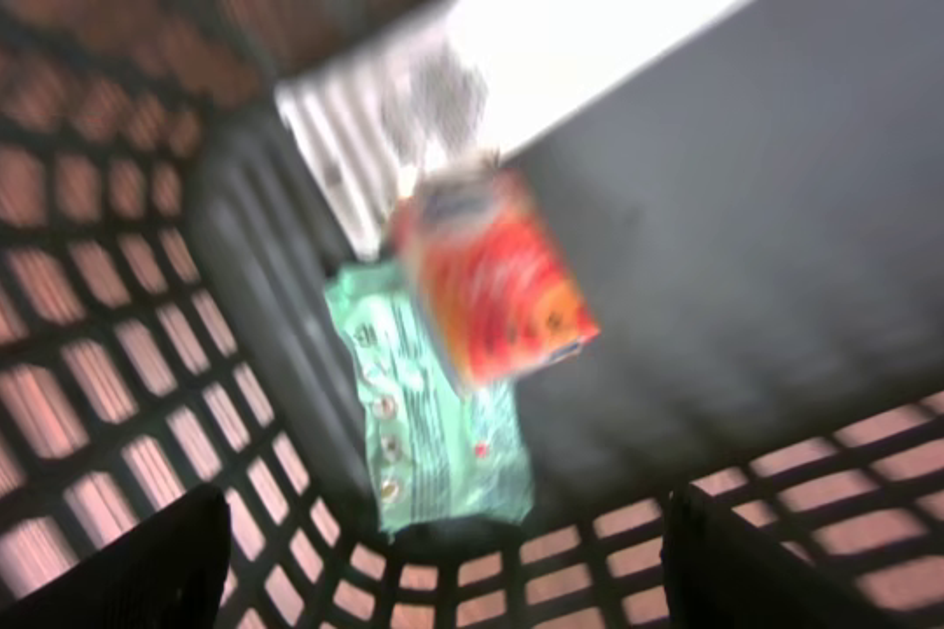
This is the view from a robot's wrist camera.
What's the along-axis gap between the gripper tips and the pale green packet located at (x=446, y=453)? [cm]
13
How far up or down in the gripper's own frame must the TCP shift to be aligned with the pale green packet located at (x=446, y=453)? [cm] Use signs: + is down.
9
